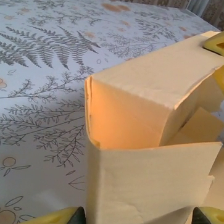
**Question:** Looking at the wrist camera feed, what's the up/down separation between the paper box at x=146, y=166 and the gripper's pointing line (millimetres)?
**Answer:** 29 mm up

